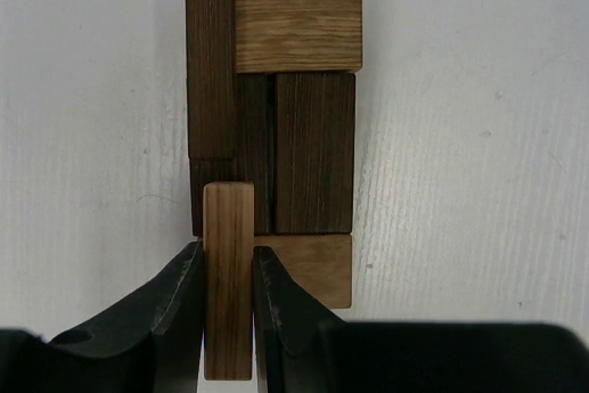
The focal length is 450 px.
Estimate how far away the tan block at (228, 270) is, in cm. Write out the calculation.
True span ≈ 5.9 cm
Edges: (228, 182), (228, 379)
Apparent span = 379 - 182 = 197 px
Distance = focal length × true span / apparent span = 450 × 5.9 / 197 = 13.5 cm
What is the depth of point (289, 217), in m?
0.167
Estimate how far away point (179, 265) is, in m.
0.121
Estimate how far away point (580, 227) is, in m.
0.199
